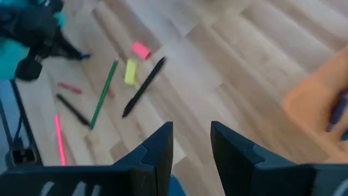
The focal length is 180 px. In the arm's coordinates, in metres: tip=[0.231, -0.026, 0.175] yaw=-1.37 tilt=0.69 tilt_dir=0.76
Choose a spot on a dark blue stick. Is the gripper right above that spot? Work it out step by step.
Dark blue stick: at (337, 111)
Spot straight below the gripper: (232, 133)
Error right in the image ≈ 0.135 m
Error up in the image ≈ 0.028 m
Image right, in the arm's axes = (cos(yaw), sin(yaw)) = (cos(-1.37), sin(-1.37)) = (0.199, -0.980)
Image up, in the arm's axes = (-sin(yaw), cos(yaw)) = (0.980, 0.199)
Move = error right × image right + error up × image up = 0.135 × (0.199, -0.980) + 0.028 × (0.980, 0.199) = (0.054, -0.127) m
New position = tip + move = (0.231, -0.026) + (0.054, -0.127) = (0.285, -0.153) m
Length of the move = √(0.054² + (-0.127)²) = 0.138 m
Lined up (within 0.02 m)? 0.138 ≥ 0.02, so no
